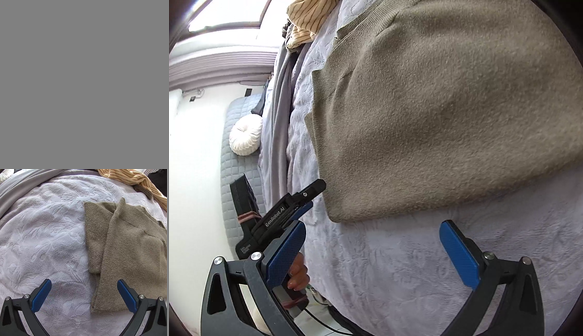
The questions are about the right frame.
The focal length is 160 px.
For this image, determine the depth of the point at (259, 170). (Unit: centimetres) Approx. 104.0 cm.
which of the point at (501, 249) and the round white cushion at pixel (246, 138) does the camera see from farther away The round white cushion at pixel (246, 138).
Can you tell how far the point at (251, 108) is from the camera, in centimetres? Approx. 111.1 cm.
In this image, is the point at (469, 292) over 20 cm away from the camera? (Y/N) N.
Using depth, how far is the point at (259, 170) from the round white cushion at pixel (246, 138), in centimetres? Approx. 29.2 cm.
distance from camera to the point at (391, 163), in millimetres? Approx. 149 mm.
